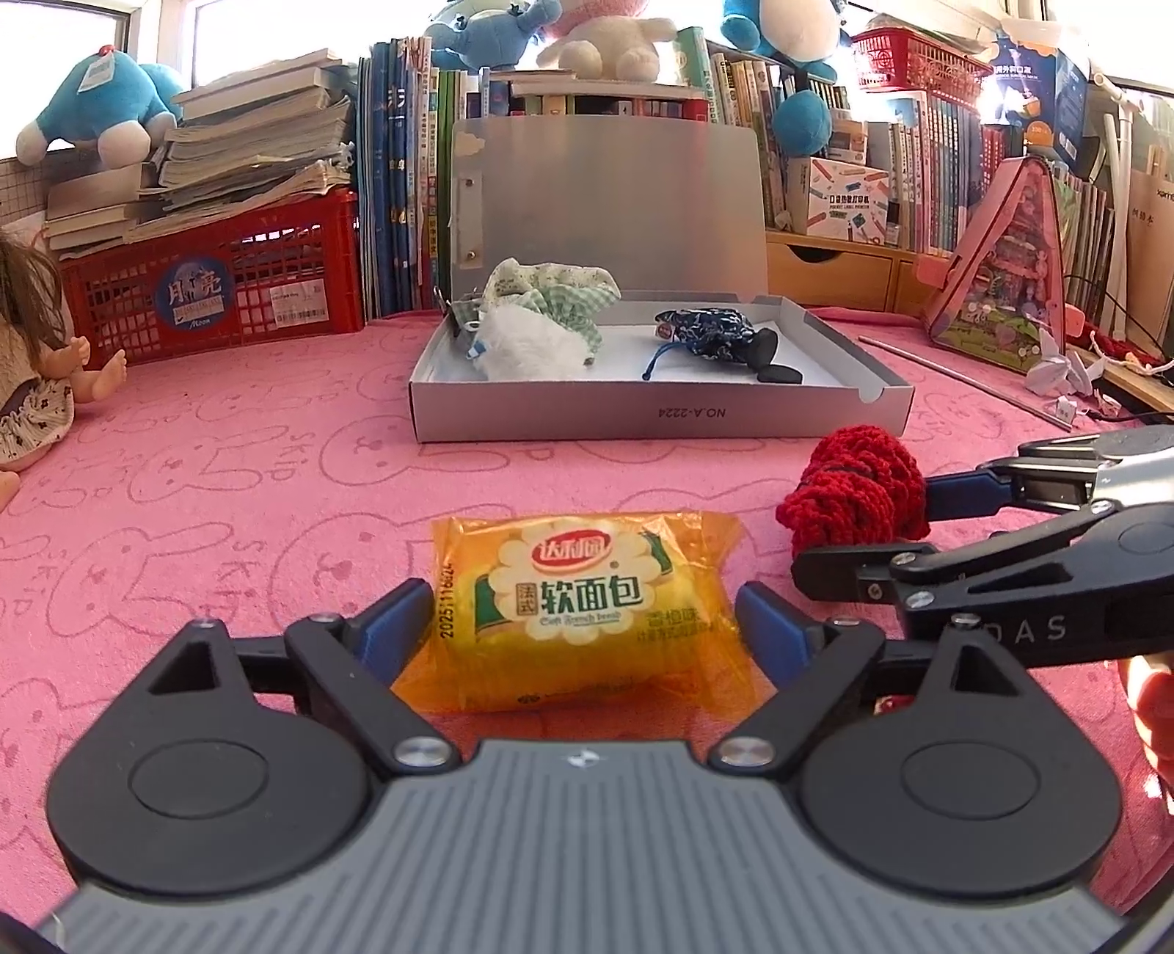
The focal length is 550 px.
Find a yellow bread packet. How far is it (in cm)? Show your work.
Location: (593, 604)
Edges: (434, 613), (730, 609)
Apparent size = √((730 - 434)² + (613 - 609)²) = 296 px
True size ≈ 7.4 cm
Distance from the camera = focal length × true size / apparent size = 550 × 7.4 / 296 = 13.8 cm
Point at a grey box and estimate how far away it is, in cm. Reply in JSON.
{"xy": [690, 395], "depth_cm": 28.5}
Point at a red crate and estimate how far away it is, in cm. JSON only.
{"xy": [197, 289], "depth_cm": 44.5}
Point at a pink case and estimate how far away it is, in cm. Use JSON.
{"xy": [1000, 286], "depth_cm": 45.1}
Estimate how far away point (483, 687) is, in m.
0.125
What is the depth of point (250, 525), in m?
0.222
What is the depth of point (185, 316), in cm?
45.2
